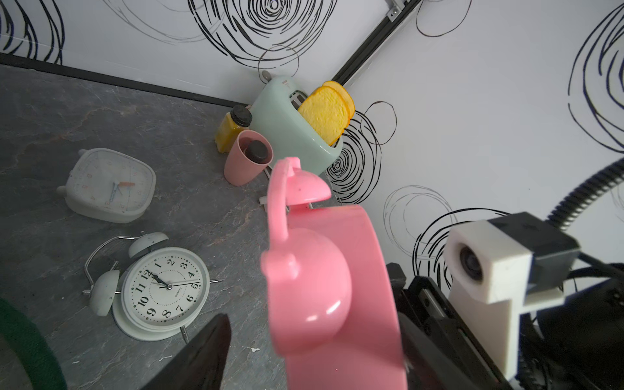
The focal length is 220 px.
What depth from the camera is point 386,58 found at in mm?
637

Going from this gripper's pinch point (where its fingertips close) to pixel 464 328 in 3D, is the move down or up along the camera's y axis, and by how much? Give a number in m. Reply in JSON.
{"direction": "down", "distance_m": 0.035}

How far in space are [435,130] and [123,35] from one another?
70.0 centimetres

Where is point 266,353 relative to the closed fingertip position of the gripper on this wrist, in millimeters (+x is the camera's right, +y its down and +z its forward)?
(-78, 208, 291)

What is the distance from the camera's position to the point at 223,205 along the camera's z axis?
1.487 ft

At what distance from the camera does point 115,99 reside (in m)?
0.402

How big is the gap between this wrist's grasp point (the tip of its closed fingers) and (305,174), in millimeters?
65

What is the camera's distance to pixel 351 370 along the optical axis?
0.075 m

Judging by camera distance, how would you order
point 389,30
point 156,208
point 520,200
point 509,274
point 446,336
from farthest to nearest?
point 389,30, point 520,200, point 156,208, point 446,336, point 509,274

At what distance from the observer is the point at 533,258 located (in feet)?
0.330

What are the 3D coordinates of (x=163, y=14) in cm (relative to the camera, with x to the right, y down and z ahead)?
(-26.6, -31.1, 39.5)

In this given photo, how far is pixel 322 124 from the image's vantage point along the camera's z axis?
49.7cm

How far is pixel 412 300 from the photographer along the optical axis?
0.593 ft

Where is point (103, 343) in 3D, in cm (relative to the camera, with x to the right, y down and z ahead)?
(-25.7, 17.0, 27.0)

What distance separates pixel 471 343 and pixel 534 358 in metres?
0.061

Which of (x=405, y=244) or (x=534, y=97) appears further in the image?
(x=405, y=244)

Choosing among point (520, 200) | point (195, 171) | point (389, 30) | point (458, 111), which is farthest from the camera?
point (389, 30)

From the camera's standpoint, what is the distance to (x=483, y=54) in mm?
496

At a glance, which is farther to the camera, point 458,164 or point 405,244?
point 405,244

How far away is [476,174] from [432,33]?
355mm

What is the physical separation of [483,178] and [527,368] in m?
0.472

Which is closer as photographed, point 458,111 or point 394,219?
point 458,111

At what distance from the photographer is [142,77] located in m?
0.464

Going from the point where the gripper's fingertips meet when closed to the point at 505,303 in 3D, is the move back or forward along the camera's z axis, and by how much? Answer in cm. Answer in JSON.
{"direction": "forward", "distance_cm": 1.9}

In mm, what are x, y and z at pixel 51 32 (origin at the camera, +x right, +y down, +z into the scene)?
(-418, -250, 352)

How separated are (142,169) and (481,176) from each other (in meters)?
0.695

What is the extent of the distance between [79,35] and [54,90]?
0.100 meters
